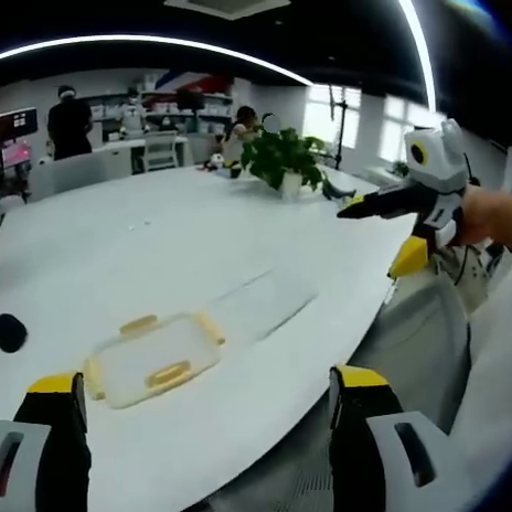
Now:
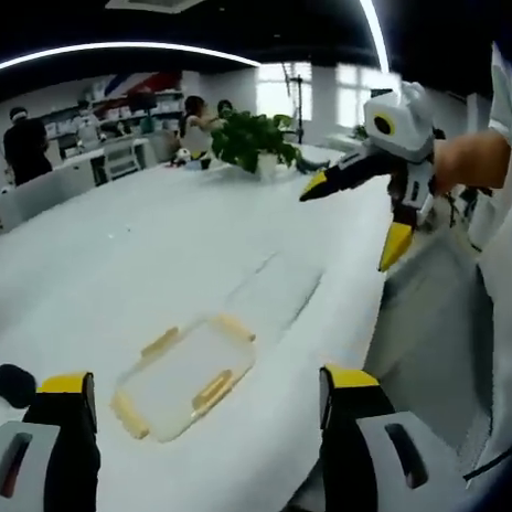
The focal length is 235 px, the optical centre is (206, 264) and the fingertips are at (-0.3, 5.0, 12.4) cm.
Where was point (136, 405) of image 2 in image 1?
[102, 373]
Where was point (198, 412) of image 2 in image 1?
[151, 390]
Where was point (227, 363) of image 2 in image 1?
[192, 357]
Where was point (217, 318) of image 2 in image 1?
[197, 317]
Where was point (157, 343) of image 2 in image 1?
[133, 324]
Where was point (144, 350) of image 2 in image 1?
[122, 327]
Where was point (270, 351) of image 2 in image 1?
[237, 356]
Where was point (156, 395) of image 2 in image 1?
[121, 368]
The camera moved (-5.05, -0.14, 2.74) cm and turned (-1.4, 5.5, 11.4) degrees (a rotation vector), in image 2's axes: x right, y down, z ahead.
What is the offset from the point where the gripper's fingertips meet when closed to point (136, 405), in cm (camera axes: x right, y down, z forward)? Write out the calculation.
In image 1: (102, 373)
Lens distortion: large, but it mostly cancels out here
With the camera's turn undone = (102, 373) rotated by (1.4, -5.5, -11.4) degrees = (100, 392)
Disparity in x = 100 - 136 = -36 px
Pixels from centre = 100 - 206 = -106 px
Depth = (focal length · move right - pixels from centre · move ahead) / disparity = (235 · (-5.05) - (-106) · 2.74) / (-36) = (-1186.75 - (-290.44)) / (-36) = -896.31 / (-36) = 24.9 cm
Right of the camera ≈ -9.0 cm
Down from the camera ≈ 17.8 cm
From the fingertips = (right, down, depth) - fingertips = (-9.0, 17.8, 24.9) - (-0.3, 5.0, 12.4) = (-8.7, 12.8, 12.5) cm
Would the fingertips close on that exact spot? no
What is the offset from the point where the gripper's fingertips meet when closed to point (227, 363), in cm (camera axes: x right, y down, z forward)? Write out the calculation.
In image 1: (192, 357)
Lens distortion: small
With the camera's turn undone = (192, 357) rotated by (1.4, -5.5, -11.4) degrees = (188, 354)
Disparity in x = 188 - 227 = -39 px
Pixels from centre = 188 - 206 = -18 px
Depth = (focal length · move right - pixels from centre · move ahead) / disparity = (235 · (-5.05) - (-18) · 2.74) / (-39) = (-1186.75 - (-49.32)) / (-39) = -1137.43 / (-39) = 29.2 cm
Right of the camera ≈ 2.8 cm
Down from the camera ≈ 13.2 cm
From the fingertips = (right, down, depth) - fingertips = (2.8, 13.2, 29.2) - (-0.3, 5.0, 12.4) = (3.1, 8.2, 16.8) cm
Would the fingertips close on that exact spot? no
